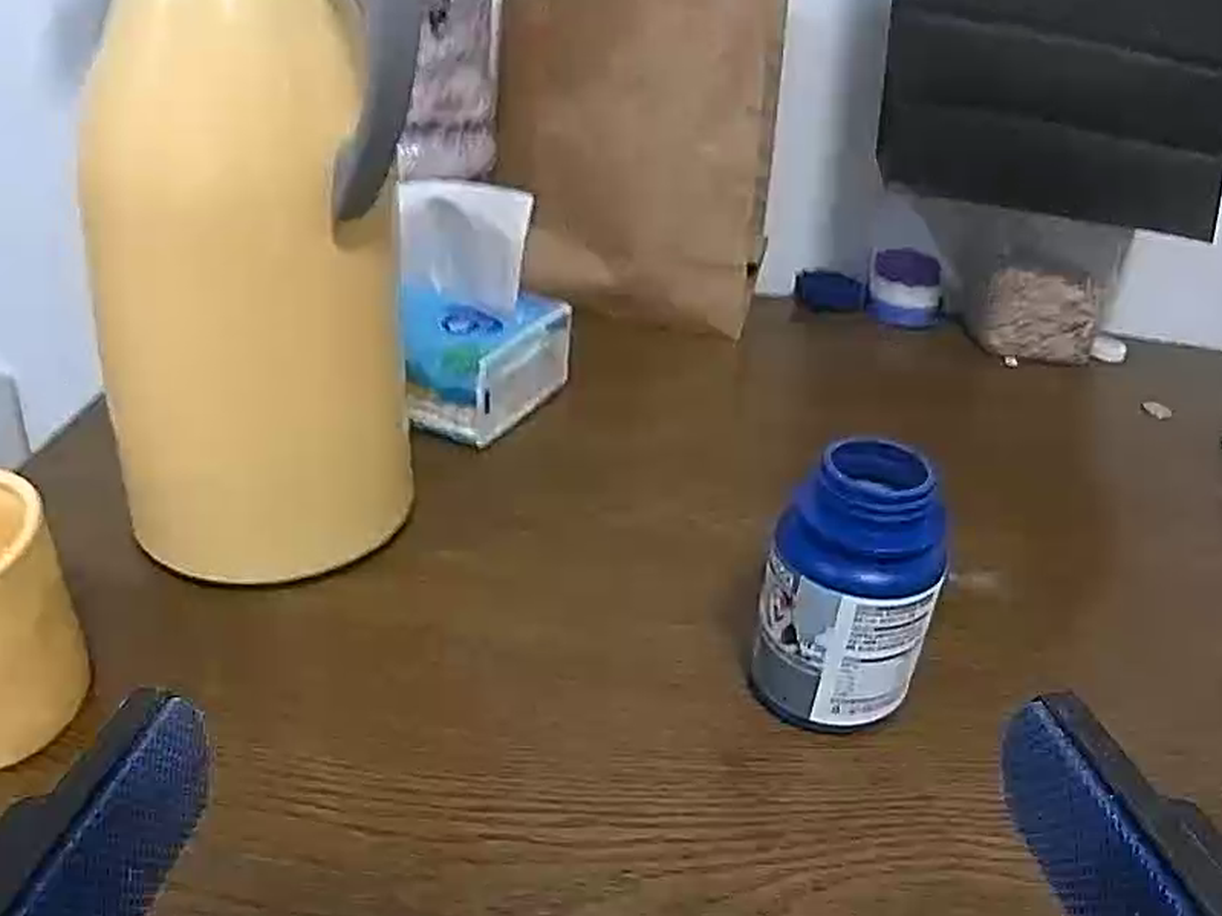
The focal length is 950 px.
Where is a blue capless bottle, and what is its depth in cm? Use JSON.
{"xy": [851, 583], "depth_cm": 29.9}
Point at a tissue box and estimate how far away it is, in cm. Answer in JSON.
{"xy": [484, 357], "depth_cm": 48.1}
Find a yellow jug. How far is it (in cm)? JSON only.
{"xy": [247, 224], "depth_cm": 31.6}
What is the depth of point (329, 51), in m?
0.314
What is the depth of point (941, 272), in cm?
72.5
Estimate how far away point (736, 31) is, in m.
0.609
